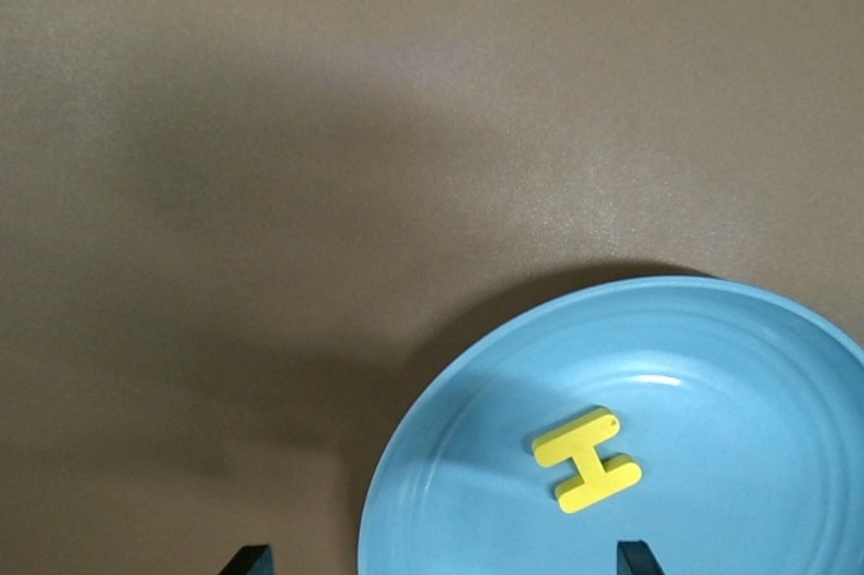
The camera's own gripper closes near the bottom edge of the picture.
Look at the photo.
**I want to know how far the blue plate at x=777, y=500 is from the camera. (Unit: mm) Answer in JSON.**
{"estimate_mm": 220}

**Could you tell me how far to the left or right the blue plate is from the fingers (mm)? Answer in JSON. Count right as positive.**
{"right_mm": 122}

